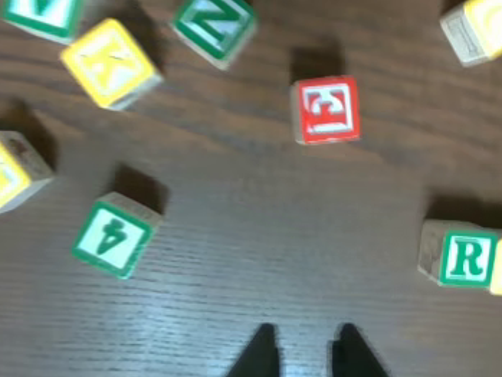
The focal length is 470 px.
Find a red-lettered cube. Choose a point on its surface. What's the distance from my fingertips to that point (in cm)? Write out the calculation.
Where the fingertips would meet: pixel (298, 350), depth ≈ 9.5 cm
Red-lettered cube: pixel (327, 110), depth ≈ 22.9 cm
Forward = object depth - fingertip depth = 22.9 - 9.5 = 13.4 cm
Right of the fingertips ≈ 1.3 cm
Down from the fingertips ≈ -7.0 cm
Distance = √(forward² + right² + down²) = √(13.4² + 1.3² + (-7.0)²) = 15.2 cm
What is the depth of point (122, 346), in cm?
25.7
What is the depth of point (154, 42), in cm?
24.3
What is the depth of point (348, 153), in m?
0.26
